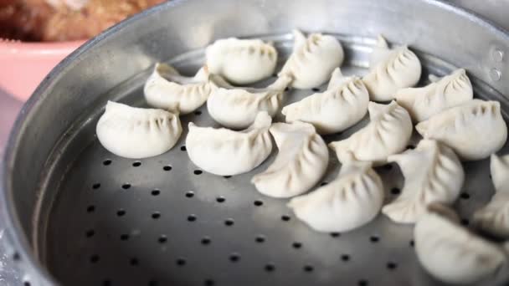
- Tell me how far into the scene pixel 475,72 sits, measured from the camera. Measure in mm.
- Roughly 799 millimeters from the viewpoint.
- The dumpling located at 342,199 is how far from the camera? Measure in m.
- Roughly 0.69 meters from the viewpoint.
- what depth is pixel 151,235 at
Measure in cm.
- It's 71 centimeters away.
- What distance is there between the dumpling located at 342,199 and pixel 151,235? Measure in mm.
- Roughly 145 millimeters.
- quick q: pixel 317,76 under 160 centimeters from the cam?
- Yes
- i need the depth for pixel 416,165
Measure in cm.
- I'd estimate 72 centimeters.
